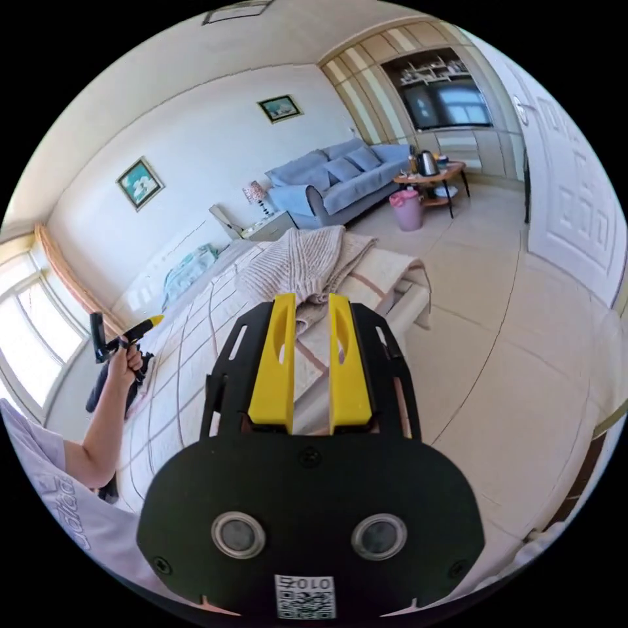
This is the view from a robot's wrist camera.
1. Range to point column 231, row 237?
That's 1991 mm.
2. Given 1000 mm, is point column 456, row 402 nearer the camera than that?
yes
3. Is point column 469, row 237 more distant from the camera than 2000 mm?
no
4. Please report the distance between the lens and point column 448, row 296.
I'd say 858 mm.
